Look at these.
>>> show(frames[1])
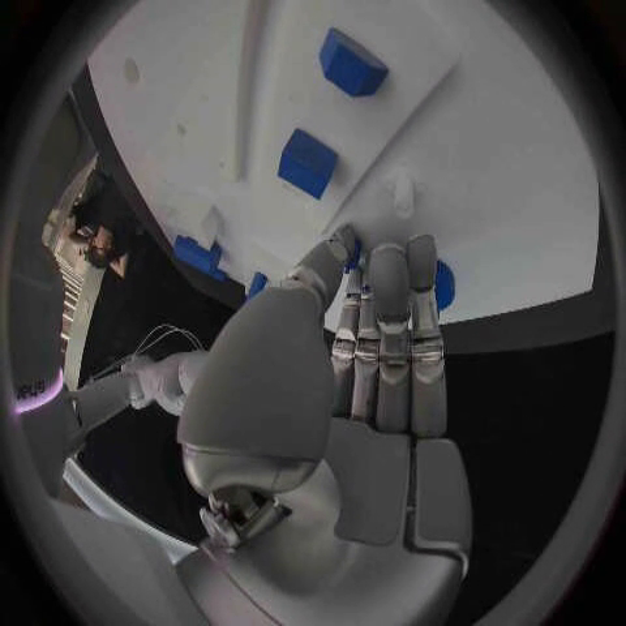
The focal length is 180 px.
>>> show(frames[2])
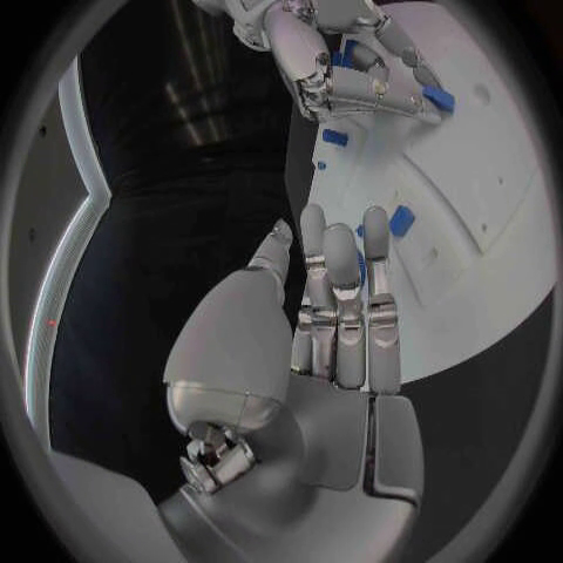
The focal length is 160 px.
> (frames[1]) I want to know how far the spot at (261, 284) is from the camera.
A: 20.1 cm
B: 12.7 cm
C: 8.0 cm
A
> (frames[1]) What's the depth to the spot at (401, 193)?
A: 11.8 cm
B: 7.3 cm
B
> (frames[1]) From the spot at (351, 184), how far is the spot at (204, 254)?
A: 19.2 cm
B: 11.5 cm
A
